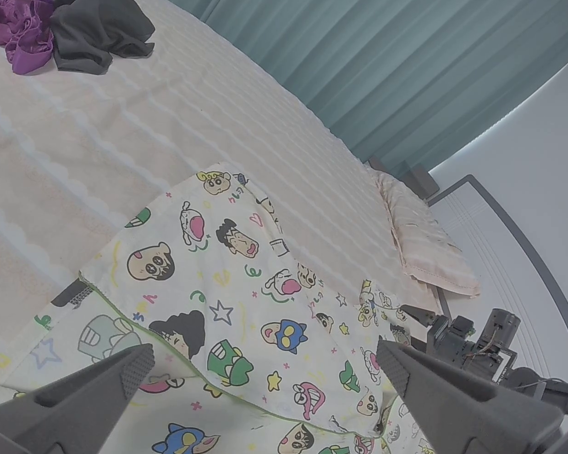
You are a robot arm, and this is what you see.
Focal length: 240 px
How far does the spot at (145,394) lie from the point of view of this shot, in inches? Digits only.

5.3

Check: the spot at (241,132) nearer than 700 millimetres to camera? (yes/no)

yes

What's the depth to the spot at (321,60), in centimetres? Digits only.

119.8

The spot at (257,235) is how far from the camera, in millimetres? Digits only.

317

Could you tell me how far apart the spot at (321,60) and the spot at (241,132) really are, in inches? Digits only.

42.6

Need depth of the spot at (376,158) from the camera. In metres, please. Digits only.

1.590

